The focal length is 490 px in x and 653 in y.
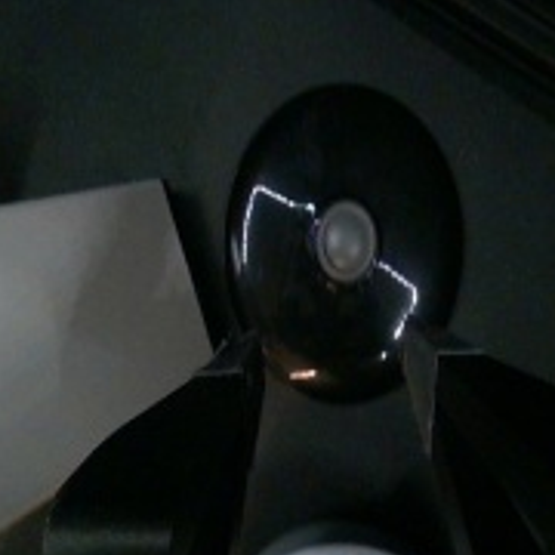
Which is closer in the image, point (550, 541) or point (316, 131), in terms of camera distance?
point (550, 541)

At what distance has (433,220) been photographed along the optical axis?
0.245 m

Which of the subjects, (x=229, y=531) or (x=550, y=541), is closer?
(x=550, y=541)

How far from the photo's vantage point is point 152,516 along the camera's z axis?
0.235 feet

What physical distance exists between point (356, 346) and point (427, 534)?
0.083 m

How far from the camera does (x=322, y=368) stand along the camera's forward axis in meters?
0.247

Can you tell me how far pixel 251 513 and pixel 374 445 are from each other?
7.1 centimetres

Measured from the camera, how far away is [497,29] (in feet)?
0.808

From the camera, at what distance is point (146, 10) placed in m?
0.276

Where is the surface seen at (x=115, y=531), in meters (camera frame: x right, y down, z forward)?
(-0.024, 0.028, 0.071)

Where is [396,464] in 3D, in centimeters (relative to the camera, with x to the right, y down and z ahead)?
(6.3, 7.4, 24.9)

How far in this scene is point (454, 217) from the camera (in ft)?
0.812

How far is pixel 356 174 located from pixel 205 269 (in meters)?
0.090

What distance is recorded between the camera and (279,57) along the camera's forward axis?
10.47 inches

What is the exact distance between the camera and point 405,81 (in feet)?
0.845

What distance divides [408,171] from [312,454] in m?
0.122

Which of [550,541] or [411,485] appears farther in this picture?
[411,485]

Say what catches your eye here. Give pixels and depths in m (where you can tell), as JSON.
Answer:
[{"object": "pale card-like sheet", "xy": [53, 362]}, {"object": "pot lid", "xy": [343, 238], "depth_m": 0.242}]
